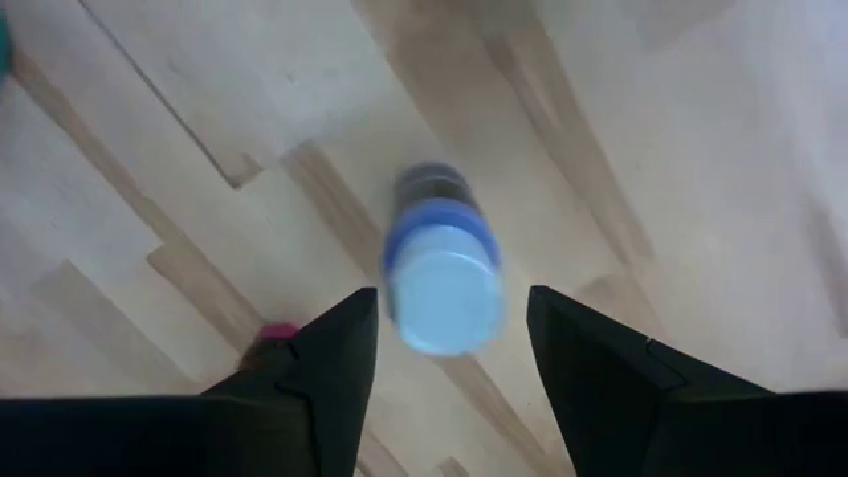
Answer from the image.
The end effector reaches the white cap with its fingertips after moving 0.005 m left, 0.007 m up and 0.004 m back.
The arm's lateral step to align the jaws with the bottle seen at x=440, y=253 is 0.006 m left.
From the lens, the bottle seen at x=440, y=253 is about 0.100 m away.
